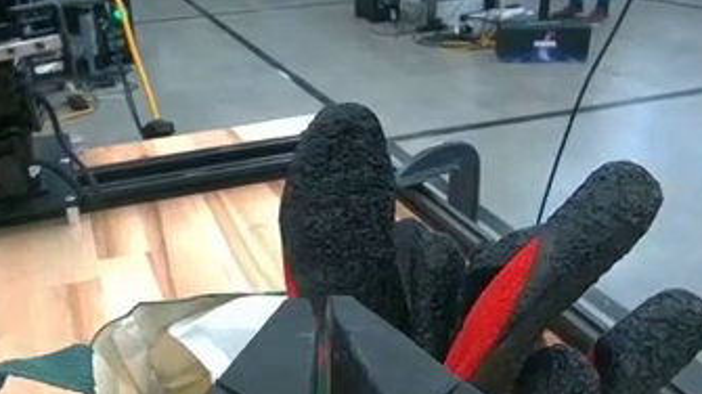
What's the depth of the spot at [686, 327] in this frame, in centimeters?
~19.8 centimeters
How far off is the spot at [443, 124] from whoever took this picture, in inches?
~131.5 inches
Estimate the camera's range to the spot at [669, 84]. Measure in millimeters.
~3839 millimeters
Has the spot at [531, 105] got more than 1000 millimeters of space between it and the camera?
yes
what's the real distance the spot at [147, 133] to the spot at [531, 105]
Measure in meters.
~2.668 meters
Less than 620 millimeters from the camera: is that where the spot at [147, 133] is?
no
